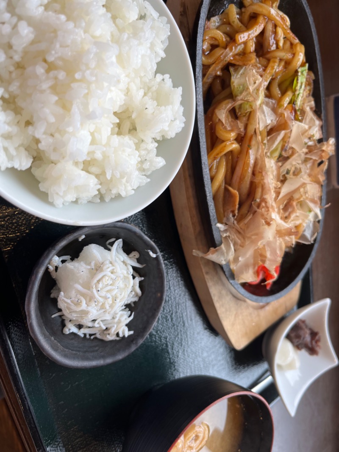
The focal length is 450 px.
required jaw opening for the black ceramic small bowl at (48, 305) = 90 mm
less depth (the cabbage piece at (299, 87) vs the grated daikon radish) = the grated daikon radish
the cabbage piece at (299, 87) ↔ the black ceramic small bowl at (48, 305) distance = 238 mm
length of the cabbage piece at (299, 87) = 39 mm
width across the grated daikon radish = 57 mm
